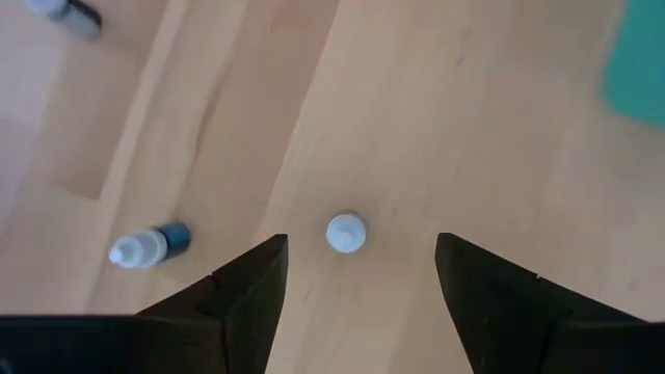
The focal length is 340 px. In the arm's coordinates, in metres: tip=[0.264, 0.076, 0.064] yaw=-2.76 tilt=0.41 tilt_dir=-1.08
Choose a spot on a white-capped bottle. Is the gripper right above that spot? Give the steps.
White-capped bottle: at (346, 233)
Where the gripper would land: (362, 236)
Offset right in the image ≈ -0.008 m
Offset up in the image ≈ 0.001 m
Image right, in the arm's axes = (cos(yaw), sin(yaw)) = (cos(-2.76), sin(-2.76)) = (-0.928, -0.372)
Image up, in the arm's axes = (-sin(yaw), cos(yaw)) = (0.372, -0.928)
Move = offset right × image right + offset up × image up = -0.008 × (-0.928, -0.372) + 0.001 × (0.372, -0.928) = (0.008, 0.002) m
New position = tip + move = (0.264, 0.076) + (0.008, 0.002) = (0.272, 0.078) m
Length of the move = √(0.008² + 0.002²) = 0.008 m
Lined up (within 0.02 m)? 0.008 < 0.02, so yes
